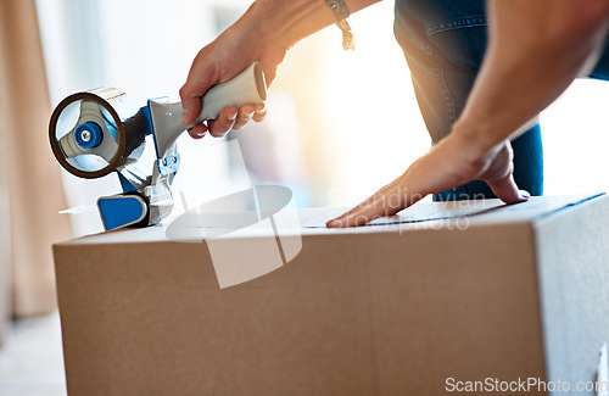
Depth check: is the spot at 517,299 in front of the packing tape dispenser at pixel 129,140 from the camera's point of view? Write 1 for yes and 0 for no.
1
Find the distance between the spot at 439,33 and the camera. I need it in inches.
43.8 inches from the camera.
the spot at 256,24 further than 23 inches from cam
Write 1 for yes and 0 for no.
1
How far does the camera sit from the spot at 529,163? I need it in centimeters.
Its depth is about 116.9 centimeters.
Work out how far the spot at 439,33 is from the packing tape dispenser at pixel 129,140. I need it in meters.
About 0.355 meters.
